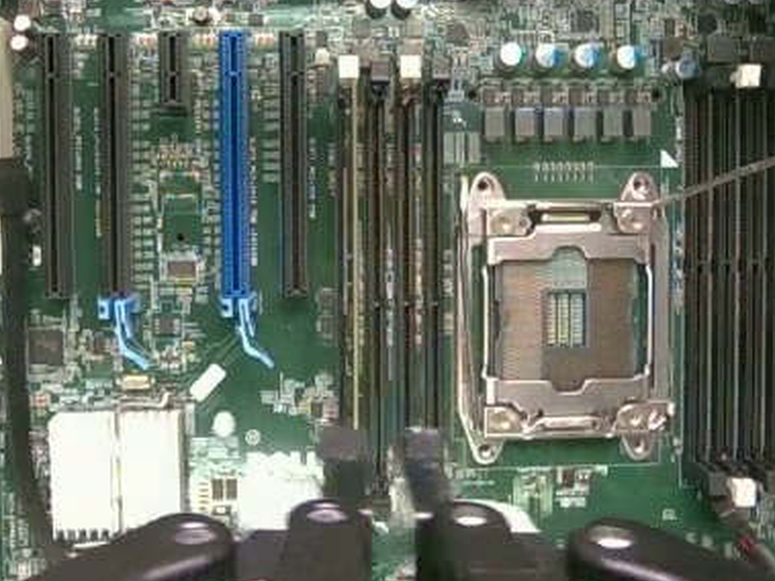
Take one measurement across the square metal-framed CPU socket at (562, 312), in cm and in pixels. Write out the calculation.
True size ≈ 8.3 cm
Edge pixels: (561, 202), (565, 437)
Apparent size = √((565 − 561)² + (437 − 202)²) = 235 px
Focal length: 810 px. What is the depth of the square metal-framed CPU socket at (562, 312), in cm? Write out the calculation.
Depth = focal length × true size ÷ apparent size = 810 × 8.3 ÷ 235 = 28.6 cm
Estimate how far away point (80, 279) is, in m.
0.280
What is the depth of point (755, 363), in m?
0.288
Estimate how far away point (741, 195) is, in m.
0.287
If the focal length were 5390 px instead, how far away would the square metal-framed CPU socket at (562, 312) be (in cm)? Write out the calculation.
Depth = focal length × true size ÷ apparent size = 5390 × 8.3 ÷ 235 = 190.4 cm
